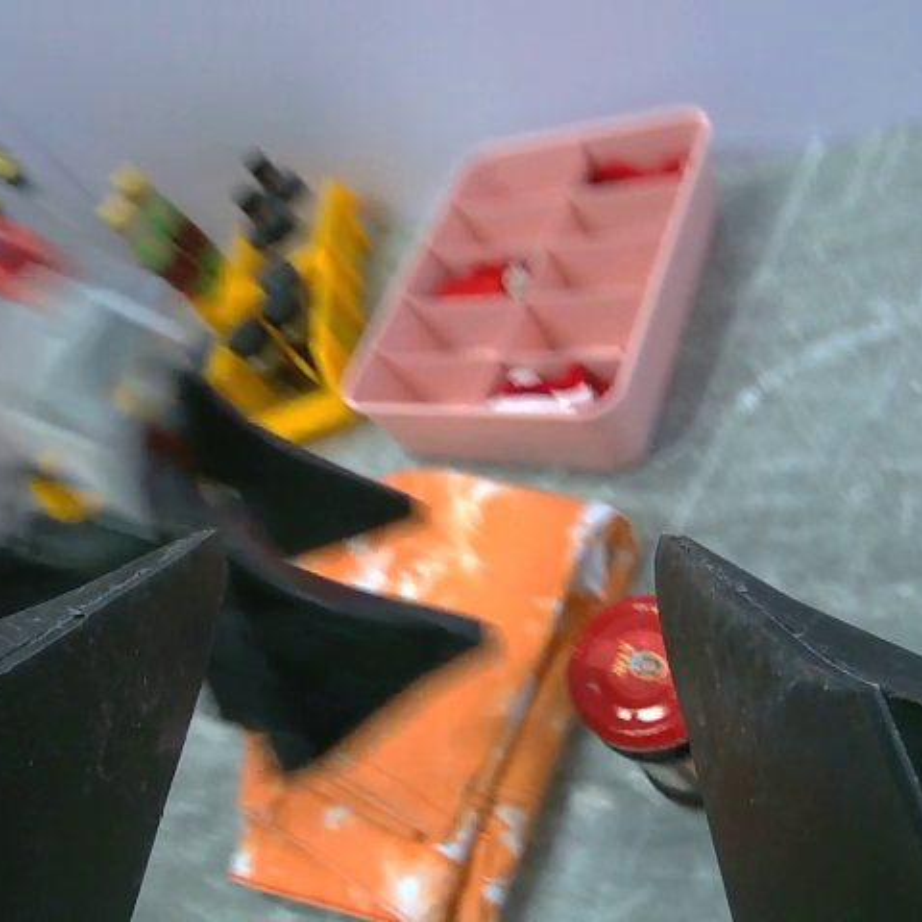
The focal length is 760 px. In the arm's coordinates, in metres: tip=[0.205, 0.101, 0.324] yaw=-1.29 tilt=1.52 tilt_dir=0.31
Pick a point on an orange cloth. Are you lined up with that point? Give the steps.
Orange cloth: pixel (402, 830)
Spot straight below the gripper: (745, 833)
Gap right in the image ≈ -0.181 m
Gap up in the image ≈ 0.008 m
Image right, in the arm's axes = (cos(yaw), sin(yaw)) = (cos(-1.29), sin(-1.29)) = (0.277, -0.961)
Image up, in the arm's axes = (-sin(yaw), cos(yaw)) = (0.961, 0.277)
Move = gap right × image right + gap up × image up = -0.181 × (0.277, -0.961) + 0.008 × (0.961, 0.277) = (-0.042, 0.176) m
Goal = tip + move = (0.205, 0.101) + (-0.042, 0.176) = (0.163, 0.277) m
Distance to move = √((-0.042)² + 0.176²) = 0.181 m
Lined up (within 0.02 m)? 0.181 ≥ 0.02, so no
